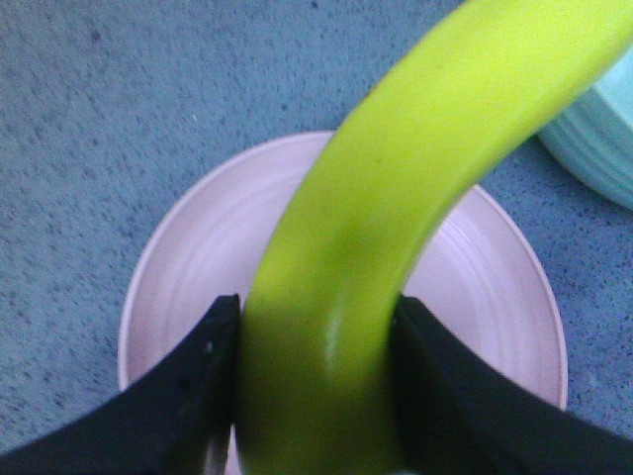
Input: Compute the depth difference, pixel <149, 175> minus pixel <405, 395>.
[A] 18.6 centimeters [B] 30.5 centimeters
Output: [A] 18.6 centimeters
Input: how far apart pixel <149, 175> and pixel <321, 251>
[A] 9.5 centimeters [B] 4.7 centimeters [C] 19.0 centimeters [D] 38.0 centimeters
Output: [C] 19.0 centimeters
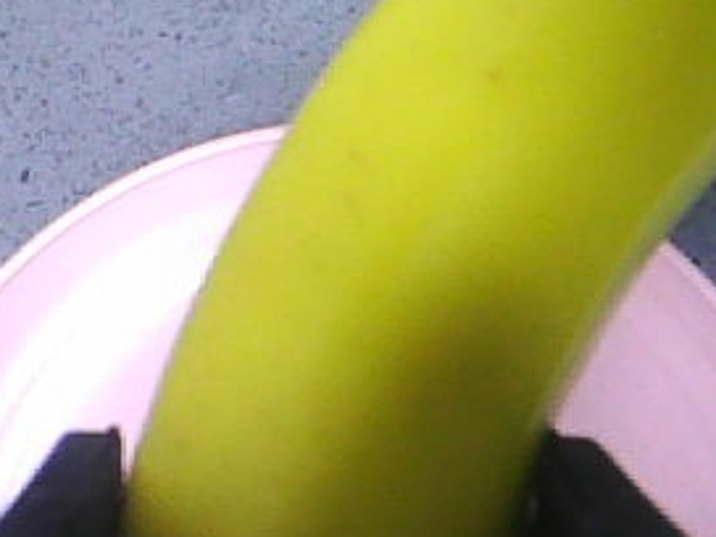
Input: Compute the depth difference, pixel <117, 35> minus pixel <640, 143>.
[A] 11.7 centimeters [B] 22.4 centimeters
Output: [B] 22.4 centimeters
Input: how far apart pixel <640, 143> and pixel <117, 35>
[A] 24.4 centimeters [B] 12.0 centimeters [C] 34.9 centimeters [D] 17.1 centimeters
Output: [A] 24.4 centimeters
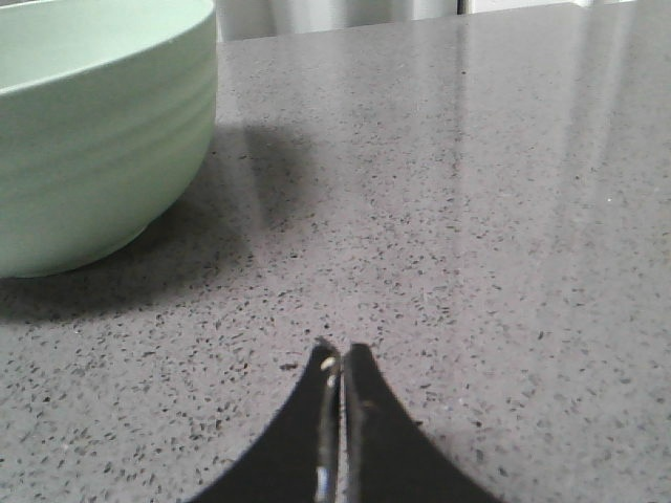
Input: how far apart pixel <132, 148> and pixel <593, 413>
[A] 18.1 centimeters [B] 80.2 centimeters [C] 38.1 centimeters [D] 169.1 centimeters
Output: [A] 18.1 centimeters
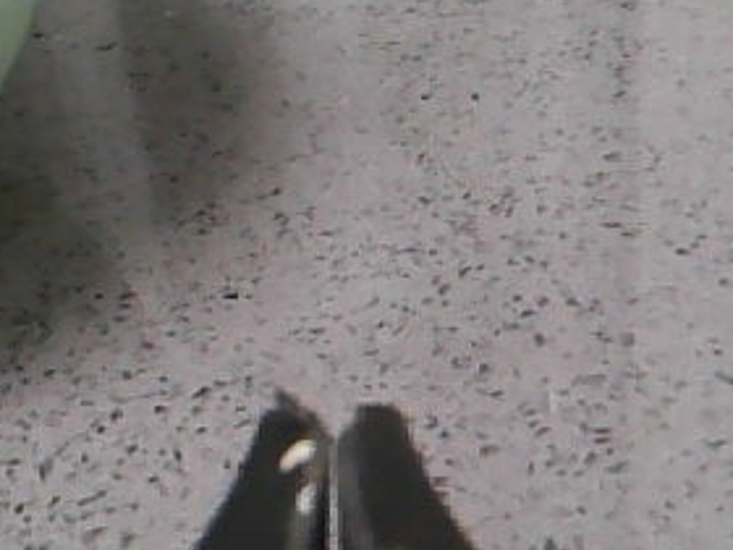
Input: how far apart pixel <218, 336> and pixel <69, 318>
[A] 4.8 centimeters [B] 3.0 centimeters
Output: [B] 3.0 centimeters
